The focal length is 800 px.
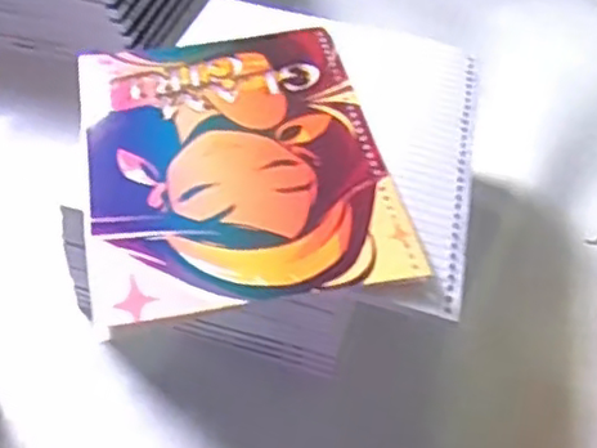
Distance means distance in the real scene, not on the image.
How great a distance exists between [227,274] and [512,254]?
0.204 m

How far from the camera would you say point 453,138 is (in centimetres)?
42.7

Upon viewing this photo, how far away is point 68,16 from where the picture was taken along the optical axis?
0.568 meters

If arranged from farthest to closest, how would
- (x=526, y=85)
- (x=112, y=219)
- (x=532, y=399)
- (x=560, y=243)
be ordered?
1. (x=526, y=85)
2. (x=560, y=243)
3. (x=532, y=399)
4. (x=112, y=219)

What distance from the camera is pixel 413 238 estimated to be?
0.368 metres

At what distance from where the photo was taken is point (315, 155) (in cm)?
40.6

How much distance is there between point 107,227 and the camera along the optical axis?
37.2cm

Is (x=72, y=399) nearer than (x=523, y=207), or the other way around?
(x=72, y=399)

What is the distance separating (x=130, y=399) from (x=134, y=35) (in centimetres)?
28.3

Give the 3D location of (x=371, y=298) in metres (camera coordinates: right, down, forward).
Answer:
(0.032, 0.032, 0.351)

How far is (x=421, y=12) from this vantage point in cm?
63.3

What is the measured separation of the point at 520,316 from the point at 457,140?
4.21 inches

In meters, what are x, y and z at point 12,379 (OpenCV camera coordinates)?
(-0.146, 0.079, 0.411)

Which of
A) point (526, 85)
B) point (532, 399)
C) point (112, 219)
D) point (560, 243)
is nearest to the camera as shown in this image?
point (112, 219)

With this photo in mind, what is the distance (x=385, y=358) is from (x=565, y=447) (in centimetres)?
10.0

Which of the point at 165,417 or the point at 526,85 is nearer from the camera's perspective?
the point at 165,417

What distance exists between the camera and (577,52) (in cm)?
59.6

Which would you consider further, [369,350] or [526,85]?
[526,85]

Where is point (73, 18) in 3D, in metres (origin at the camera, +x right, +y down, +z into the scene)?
(-0.158, -0.145, 0.566)

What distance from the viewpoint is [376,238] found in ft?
1.199

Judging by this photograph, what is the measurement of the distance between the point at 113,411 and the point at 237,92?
180 mm

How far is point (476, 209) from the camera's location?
500 mm
